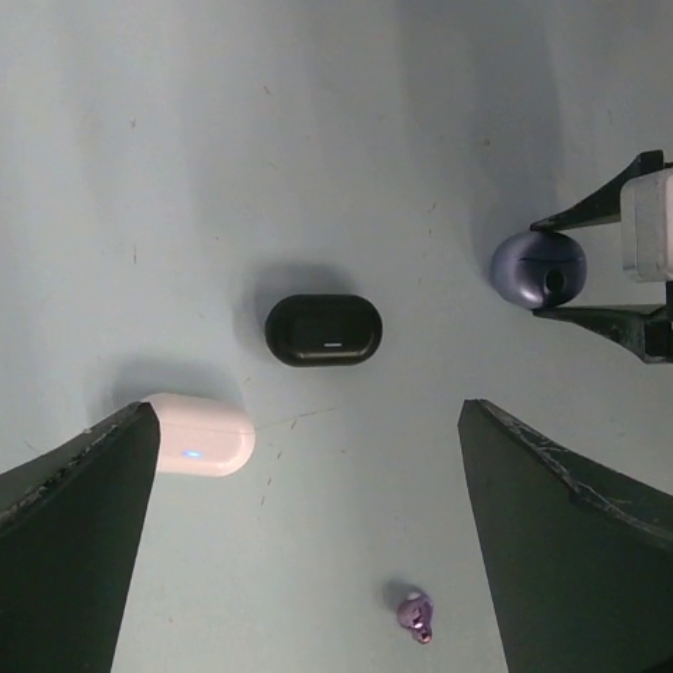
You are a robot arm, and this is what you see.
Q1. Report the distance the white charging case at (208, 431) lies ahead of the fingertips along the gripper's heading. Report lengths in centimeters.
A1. 8 centimetres ahead.

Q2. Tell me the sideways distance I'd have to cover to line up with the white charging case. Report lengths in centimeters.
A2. Best guess: 5 centimetres to the left.

